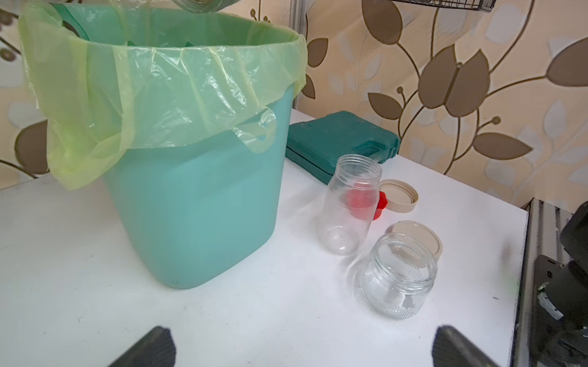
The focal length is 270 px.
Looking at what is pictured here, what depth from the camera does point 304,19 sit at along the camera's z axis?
31.97 inches

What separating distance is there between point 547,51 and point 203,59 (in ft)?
2.116

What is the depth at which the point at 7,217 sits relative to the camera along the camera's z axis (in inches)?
15.74

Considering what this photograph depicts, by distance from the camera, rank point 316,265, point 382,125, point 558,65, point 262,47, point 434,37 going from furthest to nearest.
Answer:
point 382,125
point 434,37
point 558,65
point 316,265
point 262,47

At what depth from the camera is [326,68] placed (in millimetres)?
828

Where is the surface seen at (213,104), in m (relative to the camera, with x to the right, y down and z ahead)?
(-0.059, -0.054, 0.199)

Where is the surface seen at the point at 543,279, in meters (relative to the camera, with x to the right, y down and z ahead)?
(0.375, 0.134, 0.378)

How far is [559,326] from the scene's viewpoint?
0.315 metres

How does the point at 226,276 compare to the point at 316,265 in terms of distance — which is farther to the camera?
the point at 316,265

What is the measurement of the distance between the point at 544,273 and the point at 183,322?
51.5cm

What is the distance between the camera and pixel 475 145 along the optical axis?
2.046 feet

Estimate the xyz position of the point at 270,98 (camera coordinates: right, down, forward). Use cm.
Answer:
(-1.9, -6.8, 23.0)

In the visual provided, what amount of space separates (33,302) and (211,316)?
0.647 ft

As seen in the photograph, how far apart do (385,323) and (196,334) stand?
0.222m

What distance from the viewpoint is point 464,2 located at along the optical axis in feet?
1.641

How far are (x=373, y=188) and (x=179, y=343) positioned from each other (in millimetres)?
279

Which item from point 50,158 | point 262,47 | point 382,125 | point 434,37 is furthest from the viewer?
point 382,125

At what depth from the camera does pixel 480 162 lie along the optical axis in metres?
0.629

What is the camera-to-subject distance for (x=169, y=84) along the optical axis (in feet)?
0.602

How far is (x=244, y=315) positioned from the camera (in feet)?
1.023

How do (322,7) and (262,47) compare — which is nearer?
(262,47)

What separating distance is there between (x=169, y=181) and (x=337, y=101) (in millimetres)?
700

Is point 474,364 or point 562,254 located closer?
point 474,364
